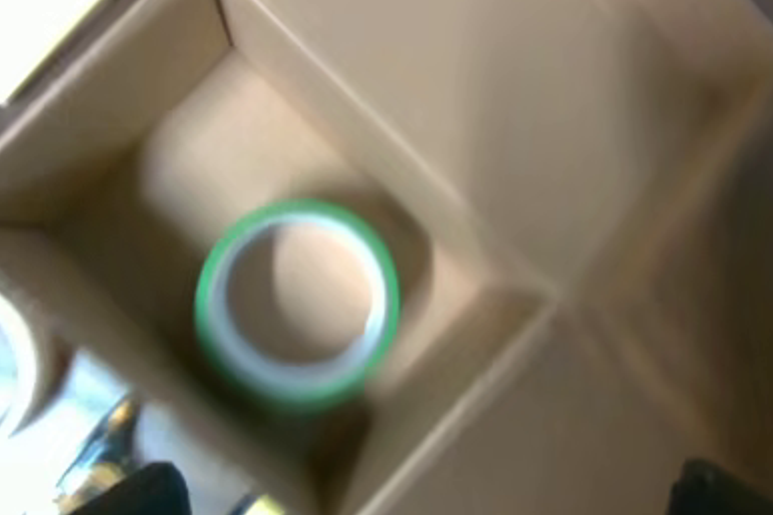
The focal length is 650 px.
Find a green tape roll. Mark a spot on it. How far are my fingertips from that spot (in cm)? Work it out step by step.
Where the fingertips would meet: at (421, 514), depth ≈ 9.5 cm
Green tape roll: at (305, 387), depth ≈ 30.9 cm
Ahead = object depth − fingertip depth = 30.9 − 9.5 = 21.4 cm
Right of the fingertips ≈ -5.6 cm
Down from the fingertips ≈ 1.8 cm
Distance = √(ahead² + right² + down²) = √(21.4² + (-5.6)² + 1.8²) = 22.2 cm
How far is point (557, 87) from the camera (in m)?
0.261
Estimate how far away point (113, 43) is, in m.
0.222
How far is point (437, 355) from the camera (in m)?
0.344
